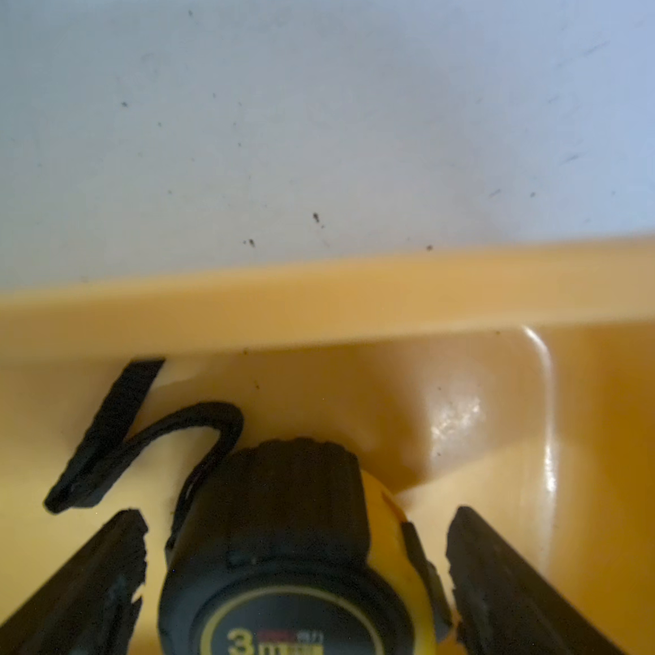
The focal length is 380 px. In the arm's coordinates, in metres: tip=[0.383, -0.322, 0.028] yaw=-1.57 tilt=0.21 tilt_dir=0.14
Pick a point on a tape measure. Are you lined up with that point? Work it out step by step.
Tape measure: pixel (289, 552)
Going straight down, the gripper lands at: (297, 526)
Error right in the picture ≈ -0.001 m
Error up in the picture ≈ 0.014 m, after correcting for the viewing angle (in raw pixels, the point is below the landing spot)
Picture right, in the arm's axes = (cos(yaw), sin(yaw)) = (cos(-1.57), sin(-1.57)) = (0.001, -1.000)
Picture up, in the arm's axes = (-sin(yaw), cos(yaw)) = (1.000, 0.001)
Move = error right × picture right + error up × picture up = -0.001 × (0.001, -1.000) + 0.014 × (1.000, 0.001) = (0.014, 0.001) m
Goal = tip + move = (0.383, -0.322) + (0.014, 0.001) = (0.397, -0.321) m
Distance to move = √(0.014² + 0.001²) = 0.014 m
Lined up (within 0.02 m)? 0.014 < 0.02, so yes
